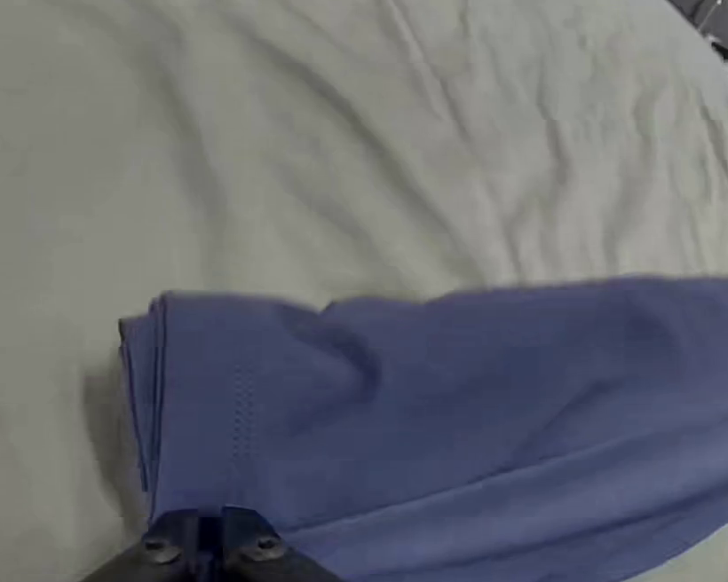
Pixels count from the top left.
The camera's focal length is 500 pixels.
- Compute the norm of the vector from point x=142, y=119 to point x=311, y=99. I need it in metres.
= 0.080
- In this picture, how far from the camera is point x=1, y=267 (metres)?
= 0.123
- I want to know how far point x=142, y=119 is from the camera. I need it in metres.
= 0.175
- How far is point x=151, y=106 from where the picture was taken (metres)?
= 0.180
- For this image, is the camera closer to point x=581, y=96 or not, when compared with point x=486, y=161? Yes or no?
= No
